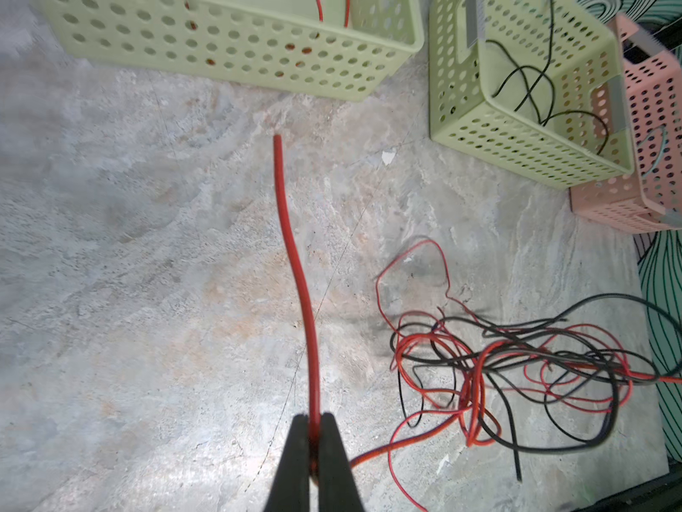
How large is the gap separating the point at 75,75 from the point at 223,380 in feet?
0.82

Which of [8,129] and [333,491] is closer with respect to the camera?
[333,491]

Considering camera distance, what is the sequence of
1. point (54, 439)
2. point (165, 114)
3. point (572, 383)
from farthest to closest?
point (572, 383)
point (165, 114)
point (54, 439)

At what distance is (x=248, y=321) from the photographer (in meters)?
0.24

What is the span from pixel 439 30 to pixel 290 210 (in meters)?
0.30

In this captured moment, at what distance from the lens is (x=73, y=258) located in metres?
0.19

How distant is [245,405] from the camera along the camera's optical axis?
22.6 centimetres

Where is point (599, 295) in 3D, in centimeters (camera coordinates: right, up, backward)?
(40.5, -6.0, -49.9)

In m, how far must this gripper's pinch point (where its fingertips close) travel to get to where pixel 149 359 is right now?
0.17

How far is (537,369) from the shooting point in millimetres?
406

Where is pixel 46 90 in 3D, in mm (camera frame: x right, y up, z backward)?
(-218, 114, -194)

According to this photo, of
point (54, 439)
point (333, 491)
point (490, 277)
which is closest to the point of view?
point (333, 491)

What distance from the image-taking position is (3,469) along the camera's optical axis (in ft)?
0.50

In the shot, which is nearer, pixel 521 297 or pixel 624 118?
pixel 521 297

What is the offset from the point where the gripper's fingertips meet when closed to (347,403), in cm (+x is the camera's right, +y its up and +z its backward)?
(1.5, -7.7, -17.7)

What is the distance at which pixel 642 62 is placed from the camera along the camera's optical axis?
1.886ft

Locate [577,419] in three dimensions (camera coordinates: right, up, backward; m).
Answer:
(0.327, -0.214, -0.430)

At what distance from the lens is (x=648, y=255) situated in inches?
24.56

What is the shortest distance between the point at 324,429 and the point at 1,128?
0.28m

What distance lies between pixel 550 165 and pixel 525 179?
4.5 cm

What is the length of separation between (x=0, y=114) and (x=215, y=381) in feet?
0.77

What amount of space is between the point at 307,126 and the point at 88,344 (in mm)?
256

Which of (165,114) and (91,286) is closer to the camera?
(91,286)

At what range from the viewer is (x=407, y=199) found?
34.4cm

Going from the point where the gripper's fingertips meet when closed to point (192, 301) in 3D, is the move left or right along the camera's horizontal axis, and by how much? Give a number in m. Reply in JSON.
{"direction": "left", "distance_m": 0.110}

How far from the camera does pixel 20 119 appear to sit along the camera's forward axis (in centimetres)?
18.4

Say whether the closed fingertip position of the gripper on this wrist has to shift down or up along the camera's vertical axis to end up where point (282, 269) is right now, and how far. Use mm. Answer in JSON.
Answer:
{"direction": "up", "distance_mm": 42}
